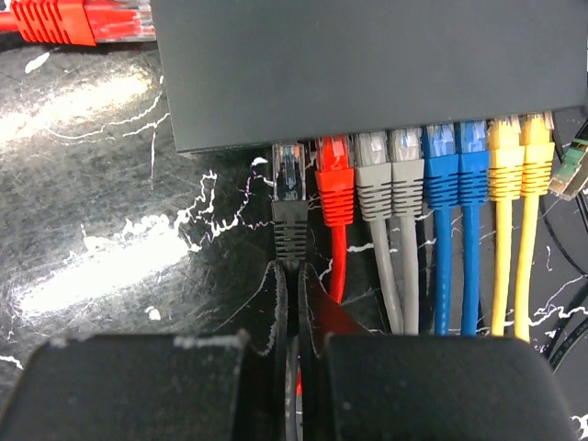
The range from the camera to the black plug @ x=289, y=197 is 129 millimetres.
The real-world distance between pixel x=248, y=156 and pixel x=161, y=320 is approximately 76 millimetres.
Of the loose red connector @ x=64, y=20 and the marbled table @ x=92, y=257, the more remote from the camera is the marbled table.
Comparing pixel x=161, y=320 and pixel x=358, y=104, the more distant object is pixel x=161, y=320.
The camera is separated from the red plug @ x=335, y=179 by 138 millimetres.
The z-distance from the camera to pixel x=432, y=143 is 141 millimetres.
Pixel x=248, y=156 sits 145 millimetres from the camera.
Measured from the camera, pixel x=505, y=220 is 157 millimetres away.
